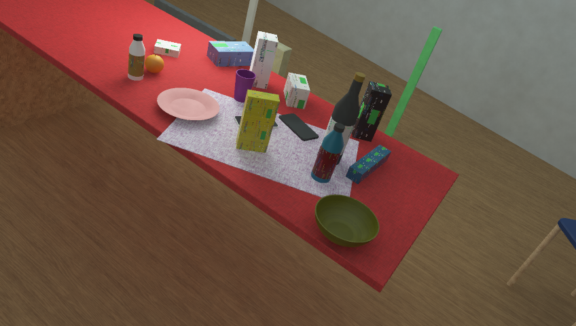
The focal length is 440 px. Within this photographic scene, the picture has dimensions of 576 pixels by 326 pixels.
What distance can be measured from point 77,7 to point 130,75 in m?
0.621

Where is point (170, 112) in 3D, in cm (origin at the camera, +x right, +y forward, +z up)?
(-36.5, 136.7, 15.8)

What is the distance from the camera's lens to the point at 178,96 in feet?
4.804

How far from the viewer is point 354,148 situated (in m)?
1.504

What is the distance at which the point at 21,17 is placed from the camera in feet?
5.389

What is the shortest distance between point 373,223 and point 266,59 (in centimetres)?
77.6

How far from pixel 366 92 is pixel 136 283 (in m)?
1.127

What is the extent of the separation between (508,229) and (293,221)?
1.995 m

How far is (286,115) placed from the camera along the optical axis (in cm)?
154.7

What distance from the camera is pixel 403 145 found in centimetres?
161.1

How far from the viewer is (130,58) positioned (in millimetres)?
1450

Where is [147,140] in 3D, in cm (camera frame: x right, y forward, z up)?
(-77.6, 242.7, 12.6)

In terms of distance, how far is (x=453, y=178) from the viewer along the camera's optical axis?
1.517 m

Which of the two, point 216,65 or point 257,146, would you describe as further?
point 216,65

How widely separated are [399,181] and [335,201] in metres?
0.329

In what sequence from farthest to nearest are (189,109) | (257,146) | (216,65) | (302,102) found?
(216,65)
(302,102)
(189,109)
(257,146)

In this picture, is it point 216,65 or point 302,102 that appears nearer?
point 302,102

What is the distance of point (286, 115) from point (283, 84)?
0.258m

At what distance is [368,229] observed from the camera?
3.756ft

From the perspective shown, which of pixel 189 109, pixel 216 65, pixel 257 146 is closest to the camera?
pixel 257 146

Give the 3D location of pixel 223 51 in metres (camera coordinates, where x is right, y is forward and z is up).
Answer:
(-0.253, 1.712, 0.436)

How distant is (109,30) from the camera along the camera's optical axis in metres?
1.746
